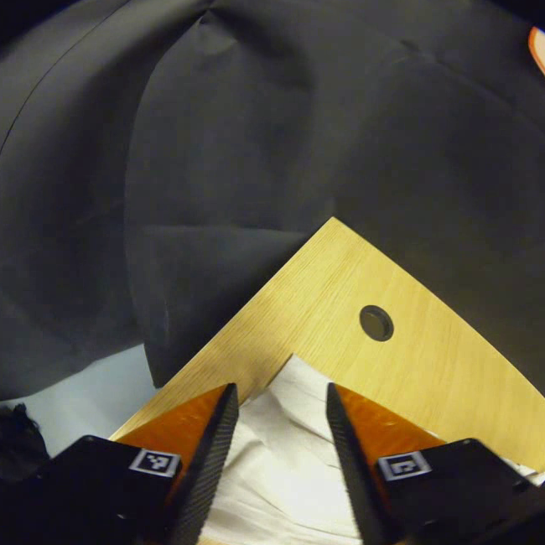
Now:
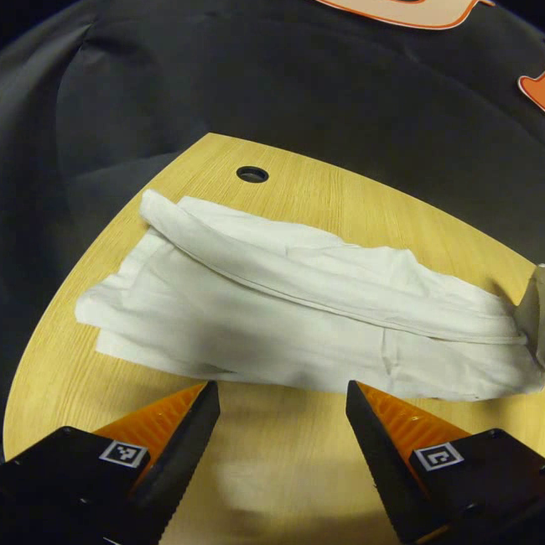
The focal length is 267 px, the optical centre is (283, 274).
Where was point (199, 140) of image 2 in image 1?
[321, 229]
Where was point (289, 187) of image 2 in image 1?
[410, 352]
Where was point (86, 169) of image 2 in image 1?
[159, 222]
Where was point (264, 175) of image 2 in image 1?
[389, 327]
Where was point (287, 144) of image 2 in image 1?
[423, 276]
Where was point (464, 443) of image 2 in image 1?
on the gripper
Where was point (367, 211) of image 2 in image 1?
[469, 390]
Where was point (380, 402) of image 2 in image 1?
on the gripper
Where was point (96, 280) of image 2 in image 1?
hidden
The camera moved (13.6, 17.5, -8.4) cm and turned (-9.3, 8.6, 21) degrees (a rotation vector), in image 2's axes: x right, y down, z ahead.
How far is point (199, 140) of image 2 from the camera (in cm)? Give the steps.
Same point in image 1: (321, 229)
Lens distortion: too large to triangulate
Estimated depth ~ 48.5 cm
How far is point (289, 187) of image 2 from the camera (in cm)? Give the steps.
Same point in image 1: (410, 352)
Lens distortion: too large to triangulate
Estimated depth ~ 44.8 cm
